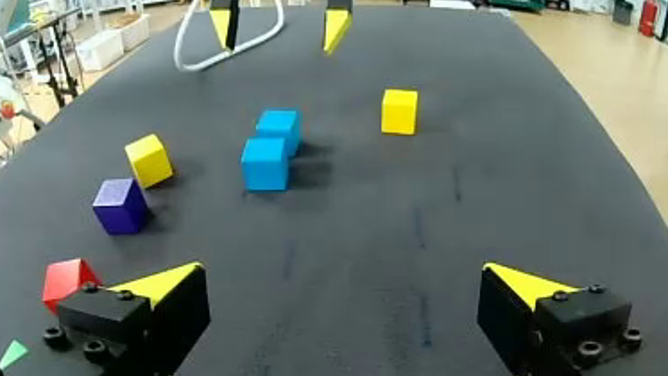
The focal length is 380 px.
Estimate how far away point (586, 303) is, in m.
0.07
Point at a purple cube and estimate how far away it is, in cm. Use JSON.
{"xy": [120, 205], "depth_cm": 22.4}
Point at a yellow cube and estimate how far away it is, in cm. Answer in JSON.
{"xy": [149, 158], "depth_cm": 27.7}
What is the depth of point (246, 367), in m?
0.17
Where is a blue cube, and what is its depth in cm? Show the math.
Position in the image: (264, 154)
Endpoints: (265, 138), (265, 190)
Size in pixels = 190 - 138 = 52 px
Physical size ≈ 4.0 cm
Depth = focal length × physical size / size in pixels = 380 × 4.0 / 52 = 29.2 cm
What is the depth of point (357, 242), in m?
0.24
